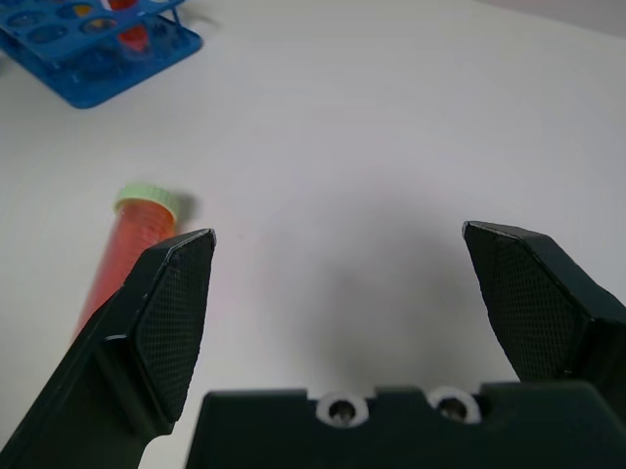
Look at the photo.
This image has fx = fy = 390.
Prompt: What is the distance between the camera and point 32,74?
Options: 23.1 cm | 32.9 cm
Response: 32.9 cm

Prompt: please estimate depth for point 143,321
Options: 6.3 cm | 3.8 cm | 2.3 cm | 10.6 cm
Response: 6.3 cm

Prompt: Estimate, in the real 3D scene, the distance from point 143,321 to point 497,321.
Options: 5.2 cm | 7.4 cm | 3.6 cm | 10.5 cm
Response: 7.4 cm

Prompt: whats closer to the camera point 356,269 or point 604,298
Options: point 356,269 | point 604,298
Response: point 604,298

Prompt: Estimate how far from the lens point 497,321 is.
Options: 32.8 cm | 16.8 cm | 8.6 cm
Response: 8.6 cm

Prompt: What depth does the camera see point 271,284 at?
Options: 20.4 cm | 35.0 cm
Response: 20.4 cm

